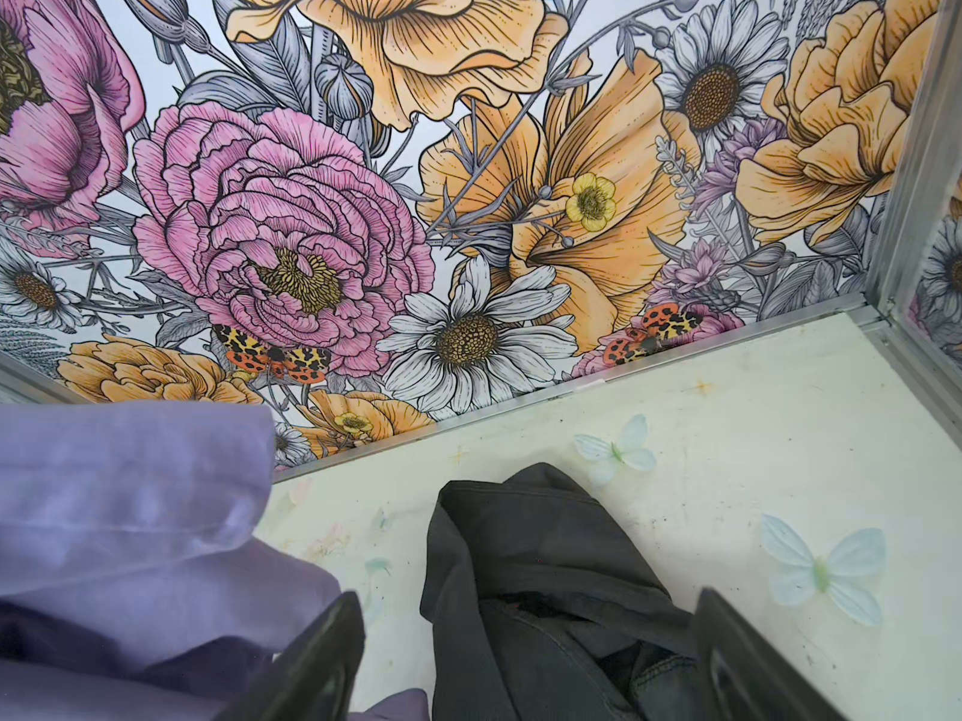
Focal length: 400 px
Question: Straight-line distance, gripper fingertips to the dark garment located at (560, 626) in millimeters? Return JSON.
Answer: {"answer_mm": 315}

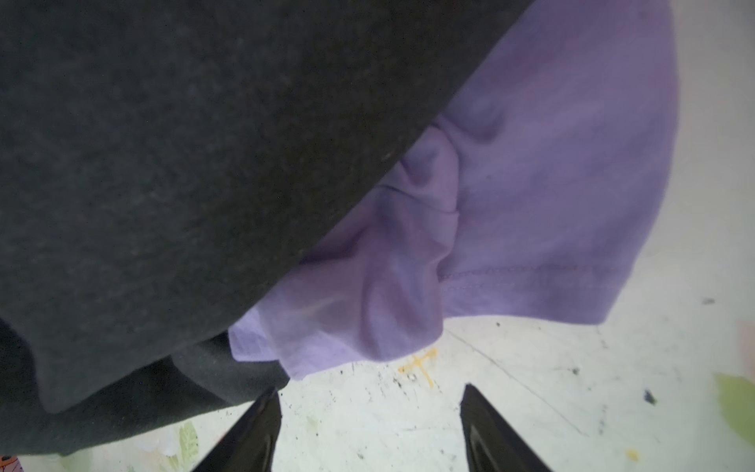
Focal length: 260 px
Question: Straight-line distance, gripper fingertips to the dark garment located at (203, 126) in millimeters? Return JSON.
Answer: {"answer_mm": 90}

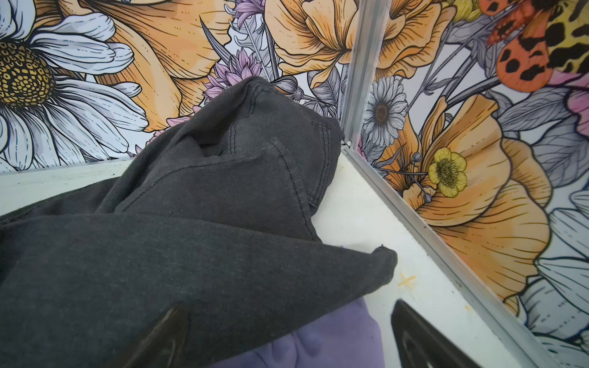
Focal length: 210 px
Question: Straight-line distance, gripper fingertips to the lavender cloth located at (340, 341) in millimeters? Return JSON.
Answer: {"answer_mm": 89}

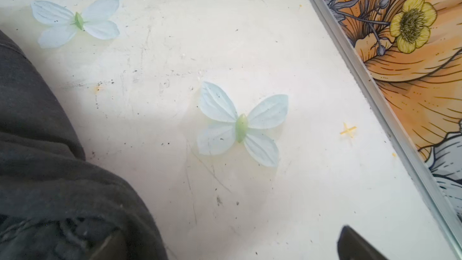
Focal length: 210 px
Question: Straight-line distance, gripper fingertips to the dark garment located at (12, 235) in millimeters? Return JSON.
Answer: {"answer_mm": 110}

